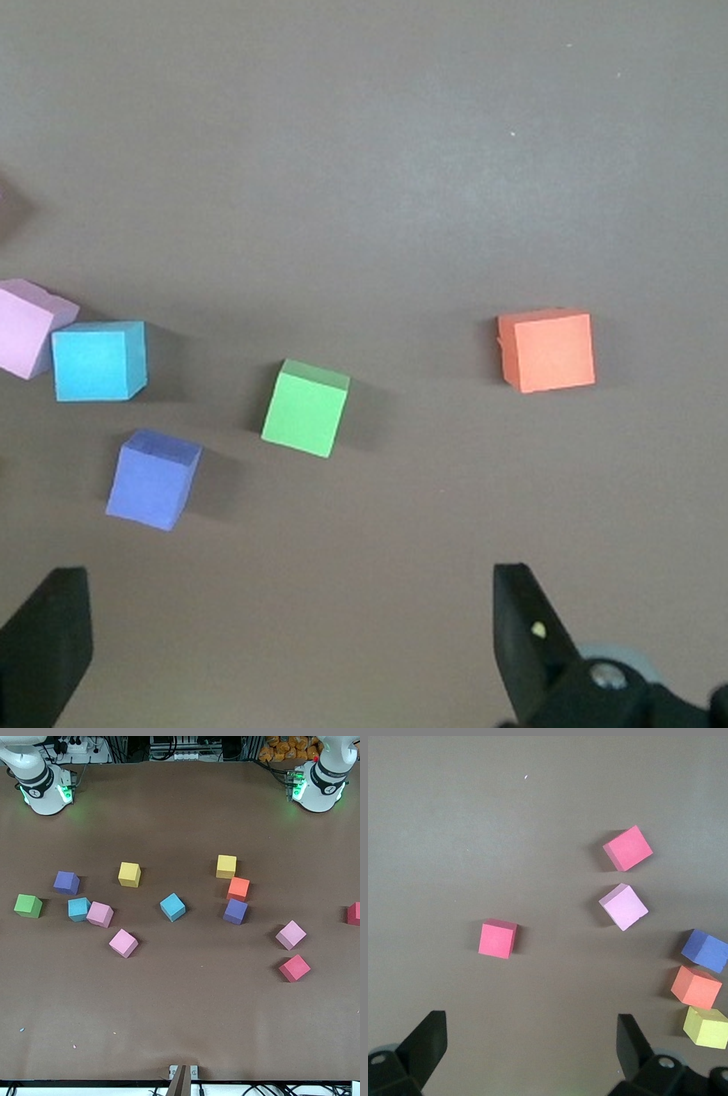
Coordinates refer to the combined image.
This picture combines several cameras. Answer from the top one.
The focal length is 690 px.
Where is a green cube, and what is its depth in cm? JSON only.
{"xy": [304, 409], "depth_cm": 56.7}
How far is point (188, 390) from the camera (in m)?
0.627
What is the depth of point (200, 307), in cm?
61.6
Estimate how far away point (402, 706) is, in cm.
67.0
